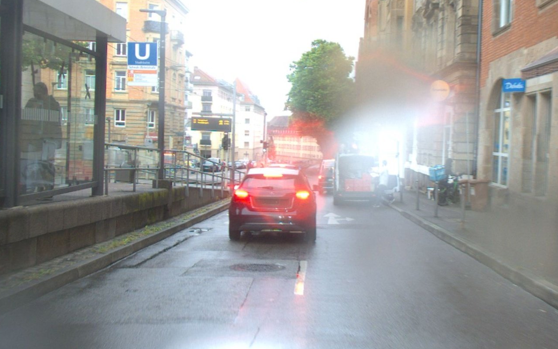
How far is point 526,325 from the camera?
7.04m

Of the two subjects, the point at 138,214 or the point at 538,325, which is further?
the point at 138,214

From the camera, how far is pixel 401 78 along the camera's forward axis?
148 feet

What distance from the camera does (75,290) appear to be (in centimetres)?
898

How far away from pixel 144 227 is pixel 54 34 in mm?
4499

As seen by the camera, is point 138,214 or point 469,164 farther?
point 469,164

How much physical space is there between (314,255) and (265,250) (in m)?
1.05

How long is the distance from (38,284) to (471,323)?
4956 mm

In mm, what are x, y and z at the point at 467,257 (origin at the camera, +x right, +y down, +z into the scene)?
(3273, 1364, 11979)

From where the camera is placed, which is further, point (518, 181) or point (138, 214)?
point (518, 181)

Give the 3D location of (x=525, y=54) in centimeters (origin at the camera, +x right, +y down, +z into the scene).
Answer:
(640, -297, 1780)

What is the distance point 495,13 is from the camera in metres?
21.1

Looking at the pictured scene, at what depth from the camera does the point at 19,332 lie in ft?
22.4

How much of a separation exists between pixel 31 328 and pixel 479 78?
21569mm

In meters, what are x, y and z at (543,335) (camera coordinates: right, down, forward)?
(2.55, 1.48, 6.62)

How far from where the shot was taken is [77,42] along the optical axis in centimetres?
1283

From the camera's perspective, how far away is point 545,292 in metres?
8.10

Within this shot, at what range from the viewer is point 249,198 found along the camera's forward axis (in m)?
13.5

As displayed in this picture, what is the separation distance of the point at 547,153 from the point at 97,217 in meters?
10.7

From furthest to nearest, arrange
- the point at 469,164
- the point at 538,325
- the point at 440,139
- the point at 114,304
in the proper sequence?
the point at 440,139 → the point at 469,164 → the point at 114,304 → the point at 538,325

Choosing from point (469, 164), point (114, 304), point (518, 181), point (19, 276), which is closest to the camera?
point (114, 304)

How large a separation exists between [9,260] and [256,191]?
225 inches

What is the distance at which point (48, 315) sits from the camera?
24.7 feet
